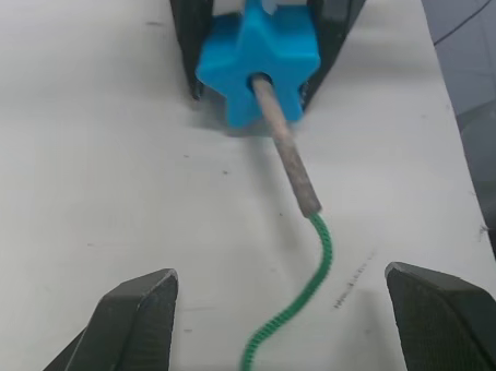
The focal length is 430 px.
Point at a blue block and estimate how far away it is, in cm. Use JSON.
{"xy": [252, 43], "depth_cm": 10.9}
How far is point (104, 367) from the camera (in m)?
0.062
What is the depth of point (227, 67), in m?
0.115
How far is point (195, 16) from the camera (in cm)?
12.1
